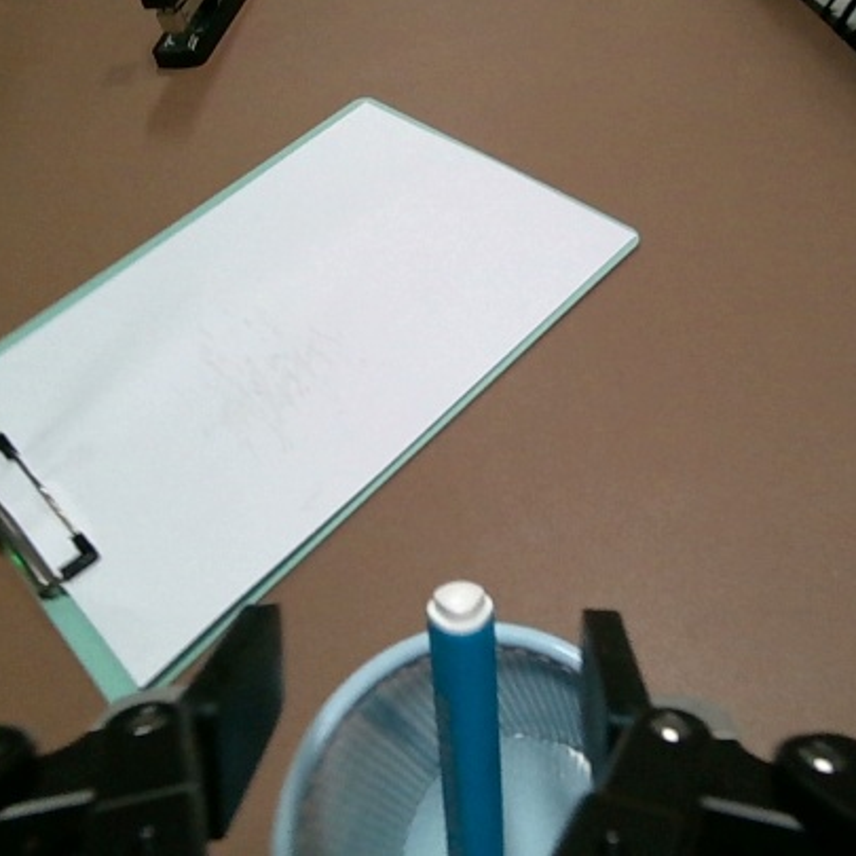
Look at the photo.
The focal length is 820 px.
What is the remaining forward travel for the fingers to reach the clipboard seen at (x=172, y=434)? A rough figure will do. 21 cm
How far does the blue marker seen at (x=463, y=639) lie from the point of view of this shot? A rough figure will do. 18 cm
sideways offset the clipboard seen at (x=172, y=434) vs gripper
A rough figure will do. left: 13 cm
